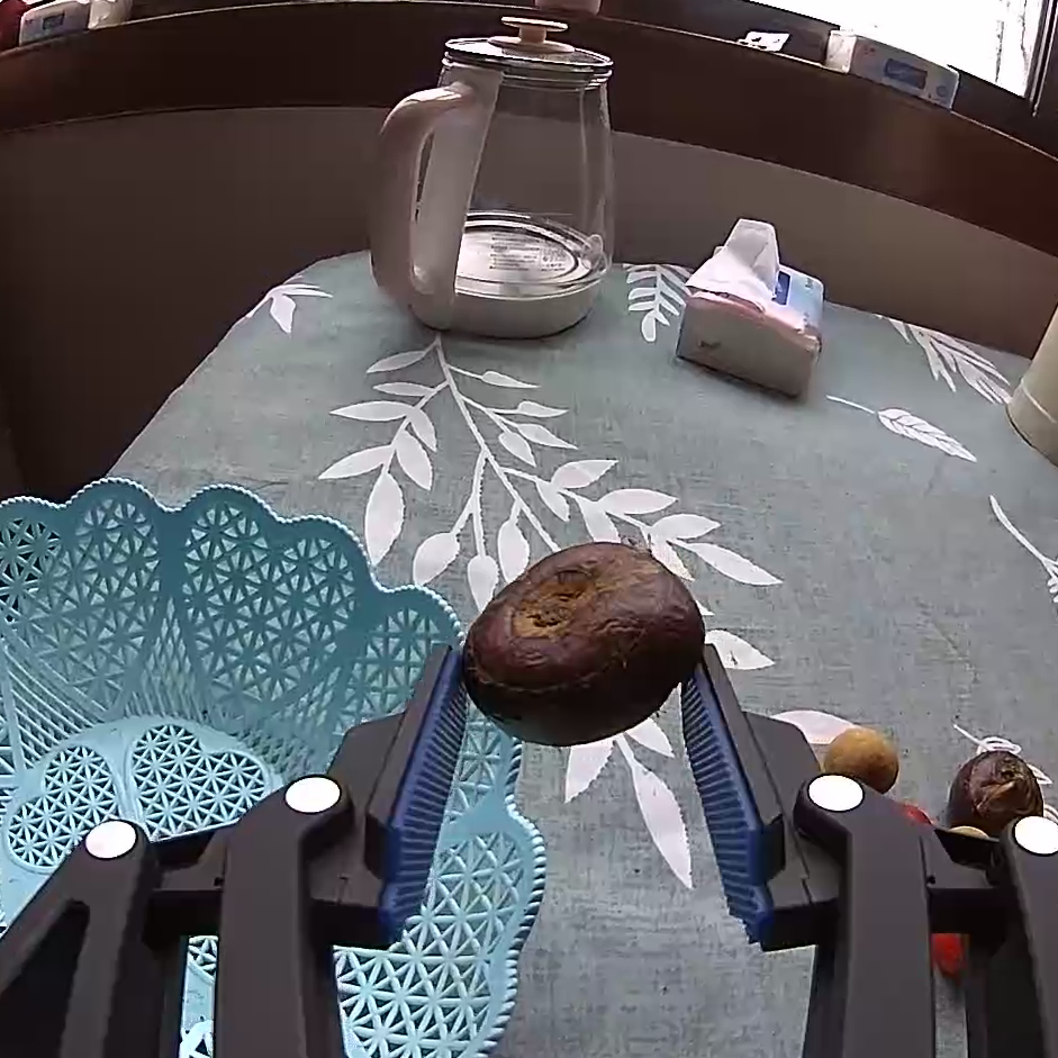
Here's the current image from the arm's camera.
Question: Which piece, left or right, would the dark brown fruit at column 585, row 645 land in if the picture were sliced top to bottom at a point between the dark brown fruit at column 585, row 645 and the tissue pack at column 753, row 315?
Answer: left

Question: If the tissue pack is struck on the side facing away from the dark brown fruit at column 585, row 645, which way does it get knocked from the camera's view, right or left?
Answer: left

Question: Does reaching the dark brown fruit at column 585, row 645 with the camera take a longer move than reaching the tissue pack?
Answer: no

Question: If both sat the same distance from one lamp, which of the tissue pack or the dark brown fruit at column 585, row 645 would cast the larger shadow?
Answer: the tissue pack

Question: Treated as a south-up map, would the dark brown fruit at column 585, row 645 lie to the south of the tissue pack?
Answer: no

